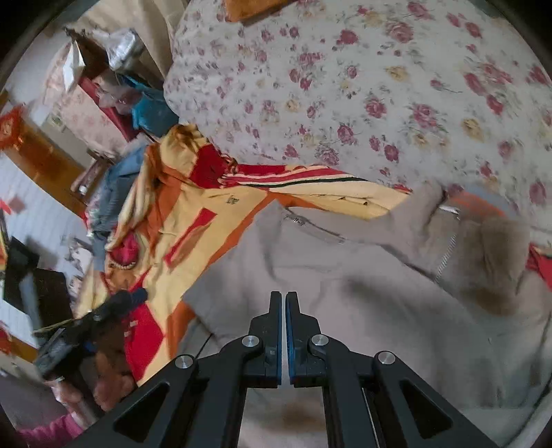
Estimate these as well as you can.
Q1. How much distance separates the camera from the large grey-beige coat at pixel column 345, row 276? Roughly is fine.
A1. 17 centimeters

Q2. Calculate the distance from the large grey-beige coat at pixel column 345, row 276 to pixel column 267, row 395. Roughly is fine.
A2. 12 centimeters

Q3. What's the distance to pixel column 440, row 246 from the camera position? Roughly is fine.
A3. 14 centimeters

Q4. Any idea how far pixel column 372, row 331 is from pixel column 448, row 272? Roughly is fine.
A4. 8 centimeters

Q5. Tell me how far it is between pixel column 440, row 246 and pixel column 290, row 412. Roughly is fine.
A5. 18 centimeters

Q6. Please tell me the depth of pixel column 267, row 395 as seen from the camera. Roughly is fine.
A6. 15 centimeters

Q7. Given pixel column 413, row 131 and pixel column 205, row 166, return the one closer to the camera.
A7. pixel column 413, row 131

